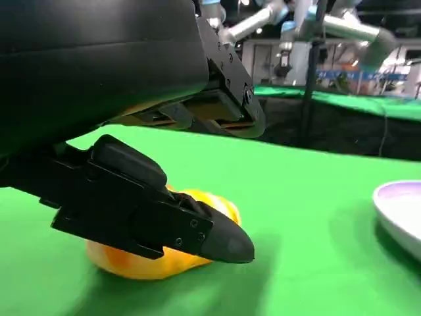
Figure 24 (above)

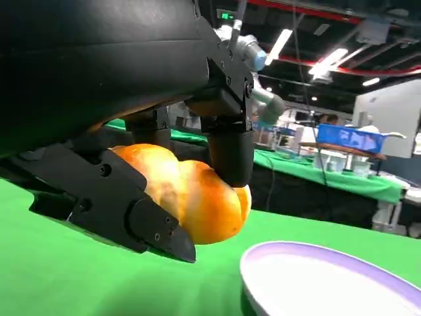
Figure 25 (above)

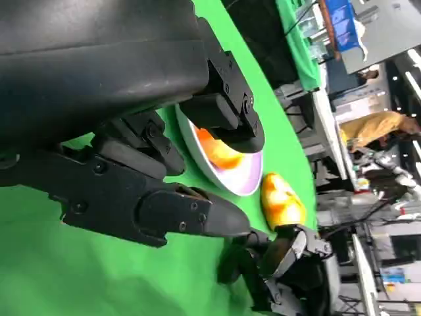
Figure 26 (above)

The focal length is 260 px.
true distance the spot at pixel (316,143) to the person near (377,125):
187.5 cm
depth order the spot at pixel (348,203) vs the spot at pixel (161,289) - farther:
the spot at pixel (348,203)
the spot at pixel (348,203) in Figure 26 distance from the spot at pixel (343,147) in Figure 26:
57.7 cm
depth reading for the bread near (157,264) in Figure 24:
14.6 cm
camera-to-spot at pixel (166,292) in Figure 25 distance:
22.2 cm
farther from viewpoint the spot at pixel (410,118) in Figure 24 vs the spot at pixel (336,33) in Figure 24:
the spot at pixel (336,33) in Figure 24
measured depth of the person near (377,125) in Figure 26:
274.5 cm
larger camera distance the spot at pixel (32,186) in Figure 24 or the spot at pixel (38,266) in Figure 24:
the spot at pixel (38,266) in Figure 24
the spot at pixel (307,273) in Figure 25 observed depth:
28.6 cm
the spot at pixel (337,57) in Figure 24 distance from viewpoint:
404.0 cm
